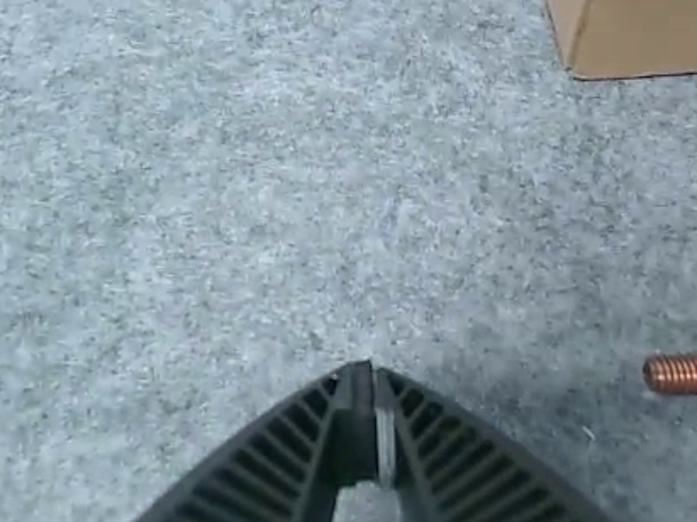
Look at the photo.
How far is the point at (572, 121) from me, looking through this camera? 6.5 inches
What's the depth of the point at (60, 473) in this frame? 5.3 inches
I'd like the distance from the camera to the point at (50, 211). 5.8 inches
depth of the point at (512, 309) 6.0 inches
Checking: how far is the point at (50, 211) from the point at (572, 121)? 4.2 inches
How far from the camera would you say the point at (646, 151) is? 6.5 inches
